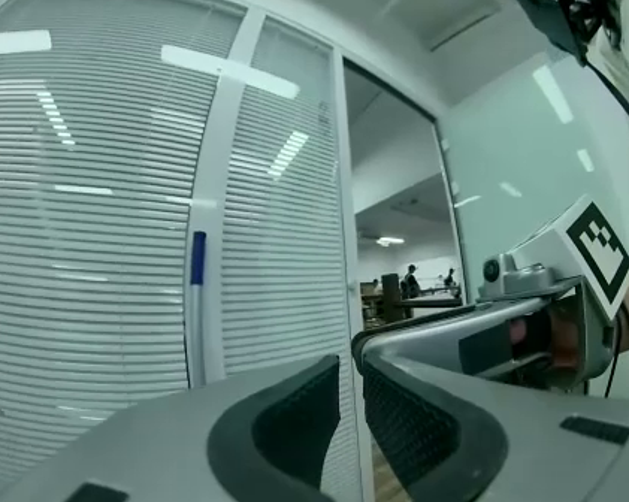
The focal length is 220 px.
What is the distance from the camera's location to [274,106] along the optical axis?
0.757 meters

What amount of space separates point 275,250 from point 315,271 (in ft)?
0.486

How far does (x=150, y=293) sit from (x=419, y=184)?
2.467 metres

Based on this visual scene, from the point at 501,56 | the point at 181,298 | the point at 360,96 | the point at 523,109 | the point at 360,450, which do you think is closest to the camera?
the point at 181,298

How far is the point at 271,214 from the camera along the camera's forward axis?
69.1cm

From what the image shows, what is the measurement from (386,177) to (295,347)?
8.214 ft

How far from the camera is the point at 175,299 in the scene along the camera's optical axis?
528 mm

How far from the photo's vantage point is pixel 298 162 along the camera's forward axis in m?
0.767

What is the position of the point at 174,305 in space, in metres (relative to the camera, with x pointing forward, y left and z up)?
(0.523, 0.351, -0.136)

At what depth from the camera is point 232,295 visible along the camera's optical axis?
595mm

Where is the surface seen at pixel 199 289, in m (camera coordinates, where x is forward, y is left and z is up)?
(0.547, 0.291, -0.096)

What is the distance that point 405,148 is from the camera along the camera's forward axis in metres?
2.348

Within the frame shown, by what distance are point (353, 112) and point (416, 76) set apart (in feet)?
6.015

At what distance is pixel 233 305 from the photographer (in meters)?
0.592

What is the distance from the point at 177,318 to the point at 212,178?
38.7cm

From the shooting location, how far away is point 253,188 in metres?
0.675

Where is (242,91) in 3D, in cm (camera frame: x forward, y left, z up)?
(69.7, 27.1, 56.1)

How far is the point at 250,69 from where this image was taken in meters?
0.726

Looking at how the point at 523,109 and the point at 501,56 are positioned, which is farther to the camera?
the point at 501,56

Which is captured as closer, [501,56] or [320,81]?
[320,81]

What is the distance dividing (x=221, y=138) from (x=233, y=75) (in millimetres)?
292

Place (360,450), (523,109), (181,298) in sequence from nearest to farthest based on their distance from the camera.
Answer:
(181,298), (360,450), (523,109)

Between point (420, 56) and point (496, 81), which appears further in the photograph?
point (420, 56)
